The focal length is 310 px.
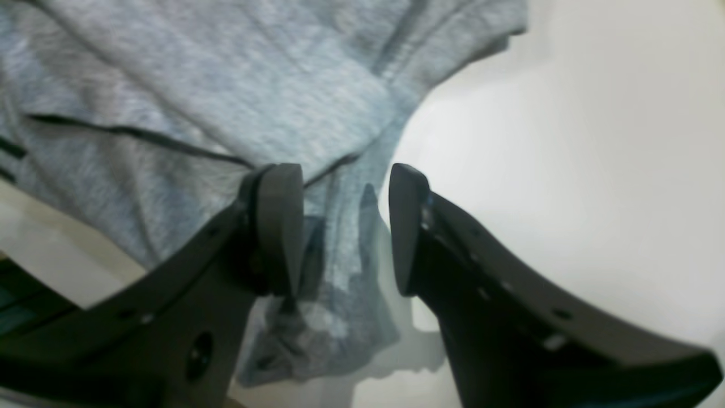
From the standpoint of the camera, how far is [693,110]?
5.79 inches

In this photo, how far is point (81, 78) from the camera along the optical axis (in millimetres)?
129

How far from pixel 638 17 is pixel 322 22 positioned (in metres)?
0.146

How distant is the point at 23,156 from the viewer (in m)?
0.135

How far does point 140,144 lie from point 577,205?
203mm

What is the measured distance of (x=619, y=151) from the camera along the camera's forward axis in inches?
5.90

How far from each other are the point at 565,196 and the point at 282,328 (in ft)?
0.492

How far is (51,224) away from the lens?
15.6 centimetres

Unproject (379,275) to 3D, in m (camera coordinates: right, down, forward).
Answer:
(0.008, 0.034, 0.149)

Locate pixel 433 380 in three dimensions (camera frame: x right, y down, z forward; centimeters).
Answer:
(3.8, 9.4, 16.5)

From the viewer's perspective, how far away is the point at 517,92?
5.78 inches

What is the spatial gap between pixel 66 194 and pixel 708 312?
31.6cm

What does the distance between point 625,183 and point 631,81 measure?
1.90 inches

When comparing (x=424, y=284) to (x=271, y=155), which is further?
(x=271, y=155)

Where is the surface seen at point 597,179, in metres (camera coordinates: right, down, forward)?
(0.115, -0.012, 0.152)

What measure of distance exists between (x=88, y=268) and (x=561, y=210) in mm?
242

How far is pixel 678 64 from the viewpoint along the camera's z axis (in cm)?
14.4

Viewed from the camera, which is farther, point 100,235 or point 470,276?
point 100,235

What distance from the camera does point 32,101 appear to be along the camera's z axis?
0.126 metres

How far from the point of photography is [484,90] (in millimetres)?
147
